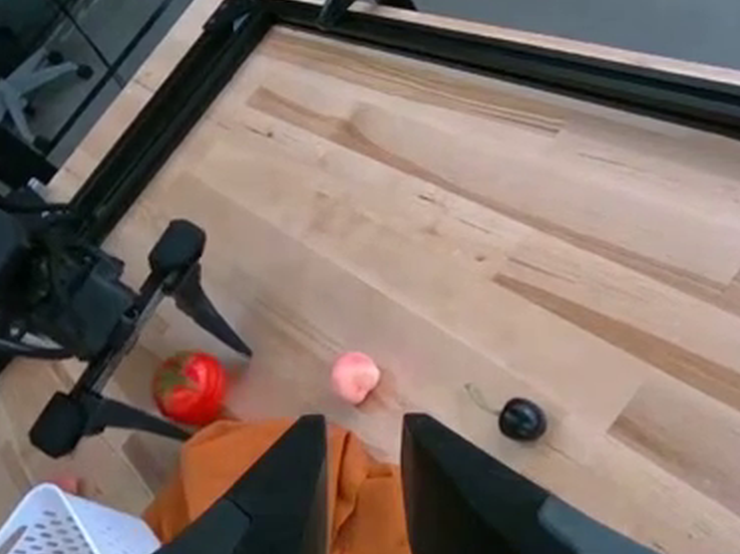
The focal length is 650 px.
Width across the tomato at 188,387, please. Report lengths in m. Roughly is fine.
0.05
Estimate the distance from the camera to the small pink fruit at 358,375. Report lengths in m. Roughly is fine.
0.42
